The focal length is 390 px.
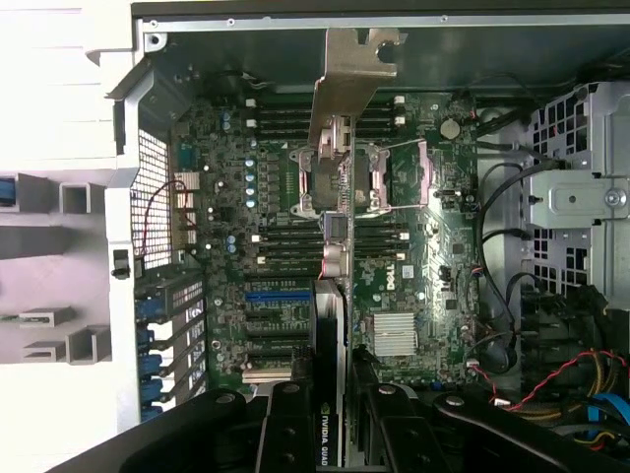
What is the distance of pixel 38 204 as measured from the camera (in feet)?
1.312

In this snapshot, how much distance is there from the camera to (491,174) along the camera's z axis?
0.407 meters

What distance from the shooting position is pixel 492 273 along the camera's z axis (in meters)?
0.414

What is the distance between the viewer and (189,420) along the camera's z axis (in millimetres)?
88

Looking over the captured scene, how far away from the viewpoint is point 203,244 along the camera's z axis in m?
0.397

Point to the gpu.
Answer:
(334, 247)

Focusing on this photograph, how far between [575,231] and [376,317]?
19.9 cm

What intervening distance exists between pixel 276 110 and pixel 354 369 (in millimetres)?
317

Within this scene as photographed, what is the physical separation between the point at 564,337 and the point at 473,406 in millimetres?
298

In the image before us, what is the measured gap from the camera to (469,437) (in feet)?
0.299

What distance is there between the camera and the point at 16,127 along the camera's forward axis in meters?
0.417

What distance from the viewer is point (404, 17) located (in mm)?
249

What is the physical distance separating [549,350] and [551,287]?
0.245 ft

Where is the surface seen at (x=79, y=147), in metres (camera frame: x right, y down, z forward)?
(-0.256, -0.102, 0.418)

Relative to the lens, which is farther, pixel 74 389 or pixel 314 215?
pixel 74 389

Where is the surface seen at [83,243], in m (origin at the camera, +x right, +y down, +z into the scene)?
(-0.250, 0.003, 0.416)

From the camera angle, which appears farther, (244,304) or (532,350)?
(244,304)
